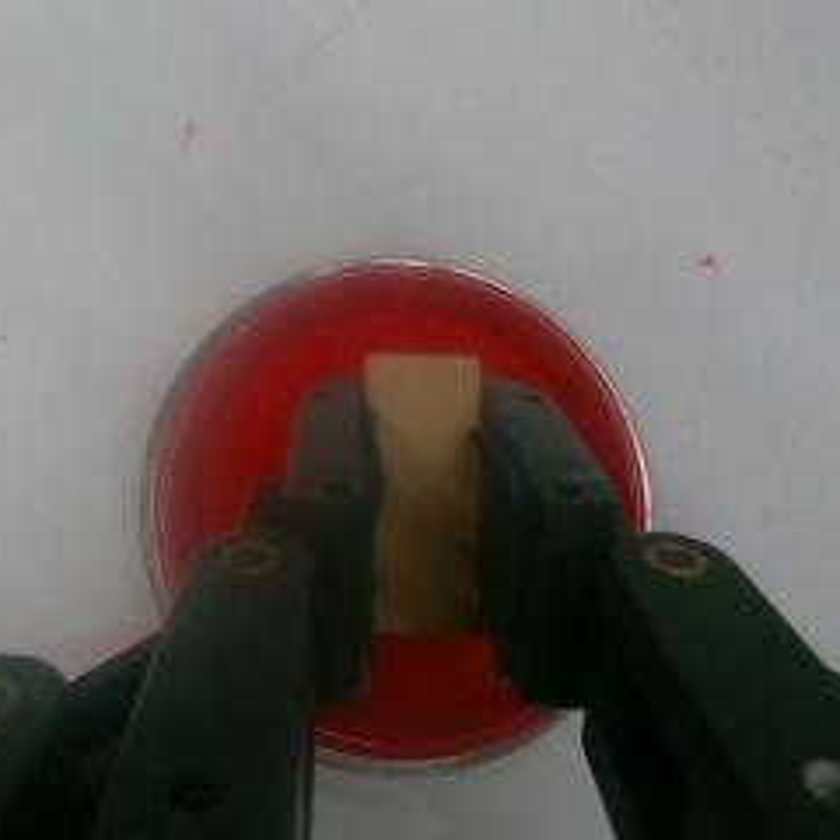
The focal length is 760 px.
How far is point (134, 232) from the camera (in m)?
0.136
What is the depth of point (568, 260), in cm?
14.3
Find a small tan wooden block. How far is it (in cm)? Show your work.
Position in the image: (421, 386)
Endpoints: (423, 355), (423, 631)
Size in the image = 631 − 355 = 276 px
Physical size ≈ 3.4 cm
Distance = focal length × physical size ÷ size in the image = 760 × 3.4 ÷ 276 = 9.4 cm
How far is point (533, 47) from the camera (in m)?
0.152
